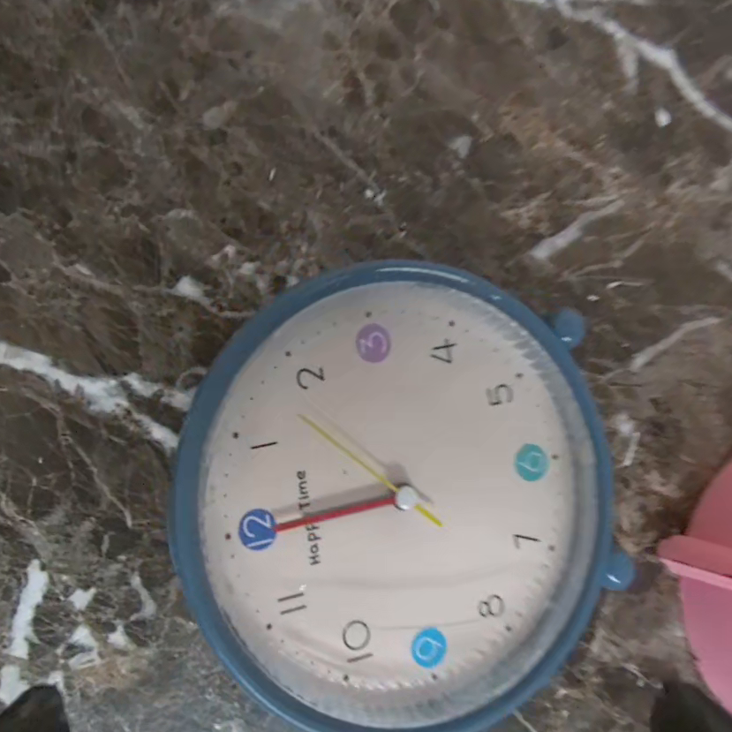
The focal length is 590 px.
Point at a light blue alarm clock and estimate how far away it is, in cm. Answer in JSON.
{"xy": [398, 556], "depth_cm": 16.7}
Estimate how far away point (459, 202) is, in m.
0.21
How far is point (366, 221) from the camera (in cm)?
20.2
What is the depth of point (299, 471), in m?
0.16
